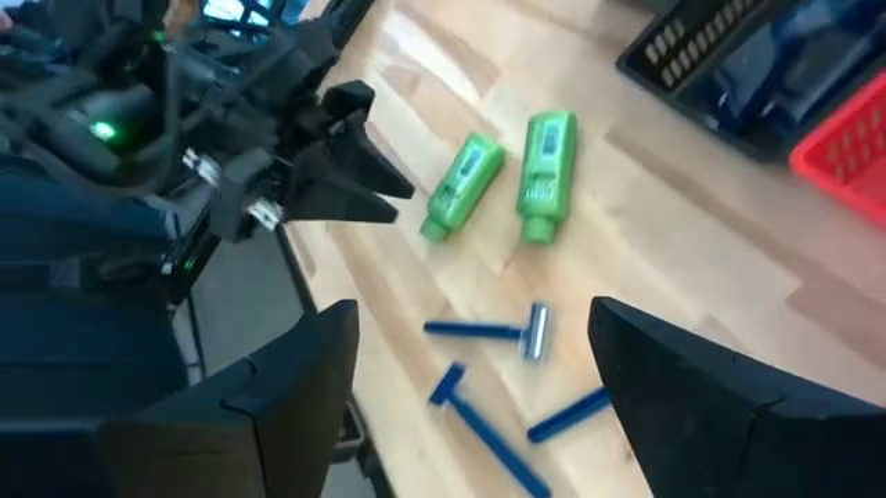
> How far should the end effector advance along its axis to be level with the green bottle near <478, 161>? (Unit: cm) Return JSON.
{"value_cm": 27.4}
